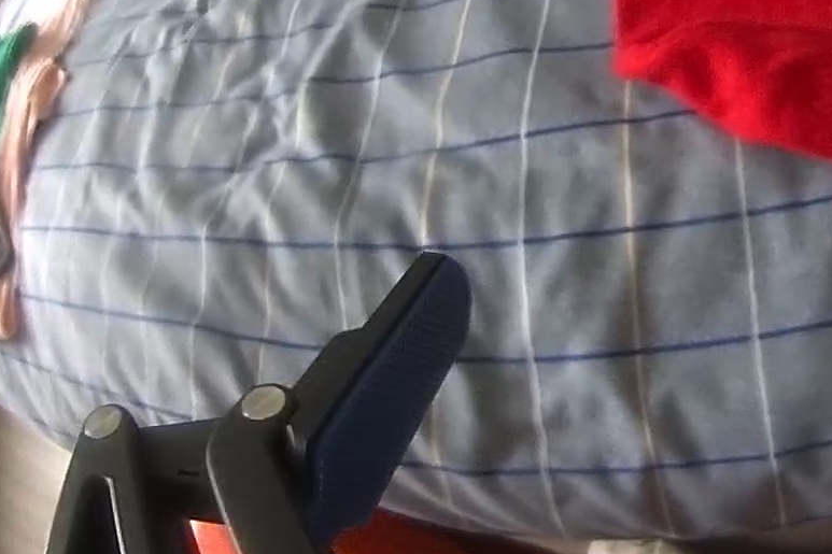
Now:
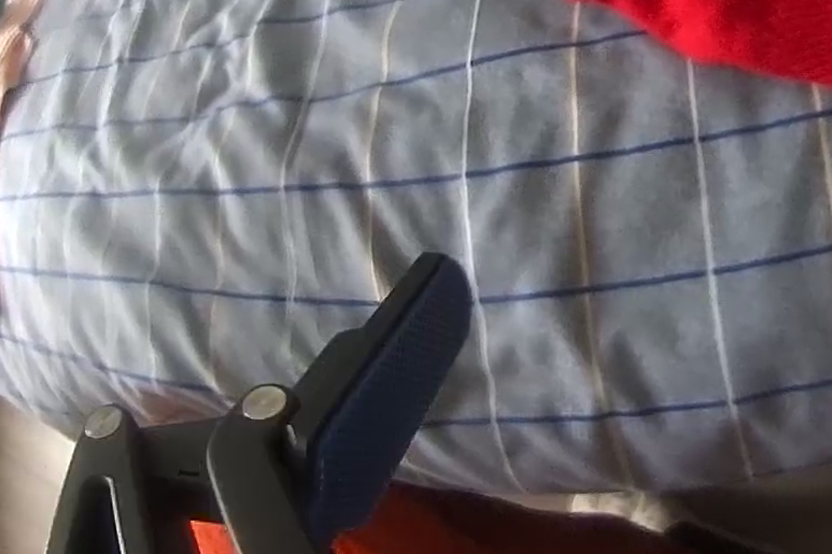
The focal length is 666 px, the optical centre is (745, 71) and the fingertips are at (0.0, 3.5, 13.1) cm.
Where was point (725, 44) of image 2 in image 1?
[773, 127]
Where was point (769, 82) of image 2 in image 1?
[810, 161]
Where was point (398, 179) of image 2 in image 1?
[455, 243]
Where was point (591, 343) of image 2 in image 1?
[641, 401]
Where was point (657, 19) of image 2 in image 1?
[707, 101]
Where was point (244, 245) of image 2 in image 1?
[294, 296]
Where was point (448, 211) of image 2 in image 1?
[504, 275]
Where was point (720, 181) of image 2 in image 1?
[765, 252]
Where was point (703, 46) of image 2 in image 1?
[752, 128]
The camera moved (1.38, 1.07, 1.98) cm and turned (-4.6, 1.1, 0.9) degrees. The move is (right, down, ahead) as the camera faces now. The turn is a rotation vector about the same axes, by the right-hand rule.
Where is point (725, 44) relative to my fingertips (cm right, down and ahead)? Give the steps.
Same point in image 1: (773, 127)
Lens distortion: small
Corrected for the turn = (773, 127) rotated by (4.6, -1.1, -0.9) degrees = (761, 73)
Parallax in x = 761 - 725 = 36 px
Pixels from centre = 761 - 745 = 16 px
Depth = (focal length * move right - pixels from centre * move ahead) / parallax = (666 * 1.38 - 16 * 1.98) / 36 = (919.08 - 31.68) / 36 = 887.4 / 36 = 24.6 cm
Right of the camera = (x - centre x) * depth / focal length = (725 - 745) * 24.6 / 666 = -0.7 cm
Down from the camera = (y - centre y) * depth / focal length = (44 - 71) * 24.6 / 666 = -1.0 cm
Offset = (right, down, depth) - fingertips = (-0.7, -1.0, 24.6) - (0.0, 3.5, 13.1) = (-0.7, -4.5, 11.5) cm
Is that point where the fingertips would close? no
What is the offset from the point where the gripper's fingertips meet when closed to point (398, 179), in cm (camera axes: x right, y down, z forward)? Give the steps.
Same point in image 1: (455, 243)
Lens distortion: too large to triangulate
Depth ≈ 25.4 cm
Right of the camera ≈ -14.8 cm
Down from the camera ≈ 4.6 cm
Offset = (right, down, depth) - fingertips = (-14.8, 4.6, 25.4) - (0.0, 3.5, 13.1) = (-14.8, 1.1, 12.3) cm
Is that point where the fingertips would close? no
